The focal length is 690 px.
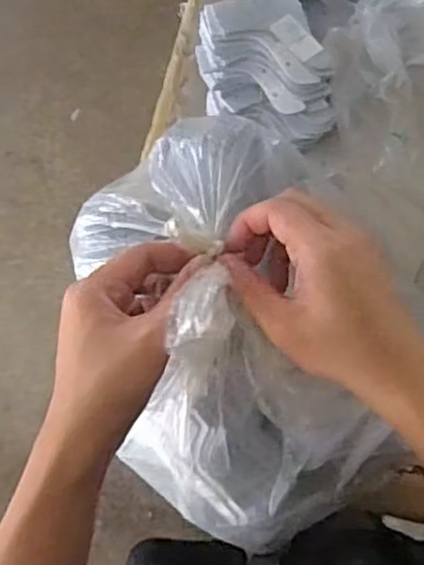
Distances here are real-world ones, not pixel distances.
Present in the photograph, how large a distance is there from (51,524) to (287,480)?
154 mm

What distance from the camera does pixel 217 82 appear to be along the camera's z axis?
0.59 meters

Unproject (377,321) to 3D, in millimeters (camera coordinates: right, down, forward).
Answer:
(92, 21, 384)

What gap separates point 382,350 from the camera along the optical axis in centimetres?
38.5

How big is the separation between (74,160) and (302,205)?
1286 mm

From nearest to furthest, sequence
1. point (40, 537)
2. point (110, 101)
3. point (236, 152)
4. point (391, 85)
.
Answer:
point (40, 537) → point (236, 152) → point (391, 85) → point (110, 101)

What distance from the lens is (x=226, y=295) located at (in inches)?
16.66

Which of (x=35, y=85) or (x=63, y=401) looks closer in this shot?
(x=63, y=401)

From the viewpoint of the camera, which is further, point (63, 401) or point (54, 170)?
point (54, 170)

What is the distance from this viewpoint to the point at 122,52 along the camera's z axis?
5.425ft

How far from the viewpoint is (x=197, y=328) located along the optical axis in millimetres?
377

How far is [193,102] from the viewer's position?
682mm

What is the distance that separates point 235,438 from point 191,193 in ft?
0.58

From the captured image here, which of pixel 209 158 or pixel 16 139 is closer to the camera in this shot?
pixel 209 158

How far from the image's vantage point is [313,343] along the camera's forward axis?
396 millimetres

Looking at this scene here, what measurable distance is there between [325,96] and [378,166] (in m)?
0.07

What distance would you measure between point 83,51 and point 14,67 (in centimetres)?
17.8

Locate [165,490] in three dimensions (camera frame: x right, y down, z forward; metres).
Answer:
(-0.032, 0.146, 0.522)

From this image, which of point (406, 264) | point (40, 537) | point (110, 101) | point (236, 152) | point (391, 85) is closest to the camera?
point (40, 537)

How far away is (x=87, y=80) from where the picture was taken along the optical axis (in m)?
1.64

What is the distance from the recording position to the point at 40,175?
163.0 cm

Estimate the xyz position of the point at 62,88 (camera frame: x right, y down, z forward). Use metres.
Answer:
(-0.354, -0.459, 1.628)

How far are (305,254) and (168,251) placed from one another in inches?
3.57
